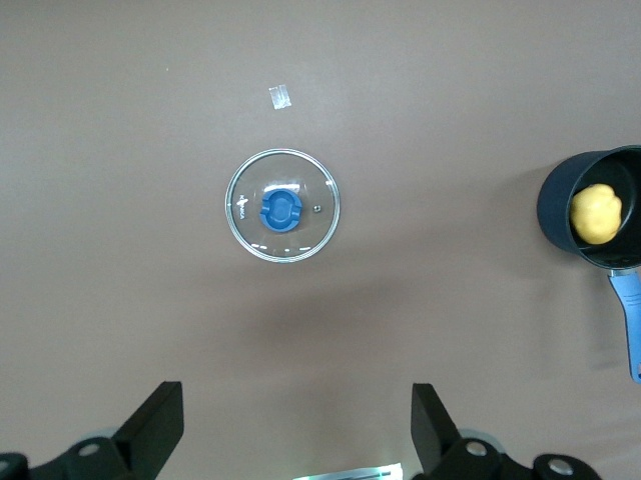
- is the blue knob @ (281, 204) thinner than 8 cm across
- Yes.
